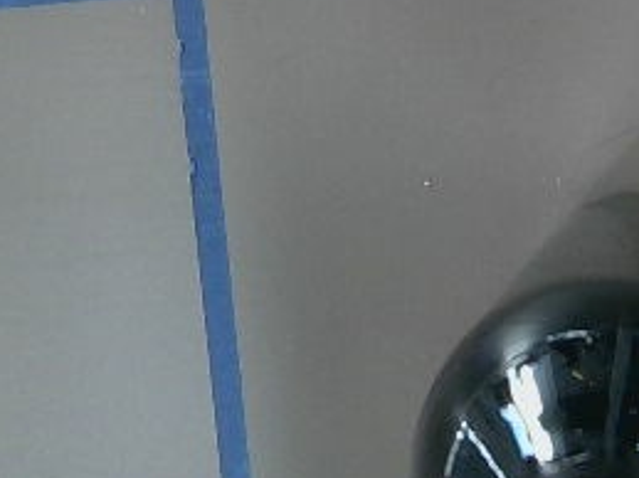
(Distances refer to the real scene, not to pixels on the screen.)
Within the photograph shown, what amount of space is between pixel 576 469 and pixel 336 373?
0.202 metres

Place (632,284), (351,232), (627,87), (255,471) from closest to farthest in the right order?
(632,284), (627,87), (351,232), (255,471)

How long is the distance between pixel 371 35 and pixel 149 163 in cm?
8.5

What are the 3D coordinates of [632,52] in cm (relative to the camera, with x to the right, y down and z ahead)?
(9.3, -5.5, 32.9)

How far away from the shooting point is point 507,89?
34.3cm

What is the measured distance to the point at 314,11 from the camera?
35.7cm

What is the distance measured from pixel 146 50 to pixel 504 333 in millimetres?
212

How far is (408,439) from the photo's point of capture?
372mm

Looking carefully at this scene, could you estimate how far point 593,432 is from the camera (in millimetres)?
182

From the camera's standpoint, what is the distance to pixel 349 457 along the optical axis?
379 mm

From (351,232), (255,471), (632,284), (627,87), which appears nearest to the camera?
(632,284)

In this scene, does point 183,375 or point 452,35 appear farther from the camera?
point 183,375

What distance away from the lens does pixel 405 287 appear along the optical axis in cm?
36.3

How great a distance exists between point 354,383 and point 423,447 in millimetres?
171

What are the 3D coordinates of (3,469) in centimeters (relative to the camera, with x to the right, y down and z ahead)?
(-10.5, 7.7, 41.8)

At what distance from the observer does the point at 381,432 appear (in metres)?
0.374

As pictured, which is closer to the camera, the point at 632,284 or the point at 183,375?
the point at 632,284

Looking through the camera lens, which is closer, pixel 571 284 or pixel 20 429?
pixel 571 284

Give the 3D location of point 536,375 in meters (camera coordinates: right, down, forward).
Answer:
(0.036, 0.023, 0.191)

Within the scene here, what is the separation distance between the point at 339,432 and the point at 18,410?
0.112 meters

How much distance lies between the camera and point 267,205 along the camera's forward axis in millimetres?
373

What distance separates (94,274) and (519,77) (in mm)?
155

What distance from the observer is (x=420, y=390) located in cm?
36.8
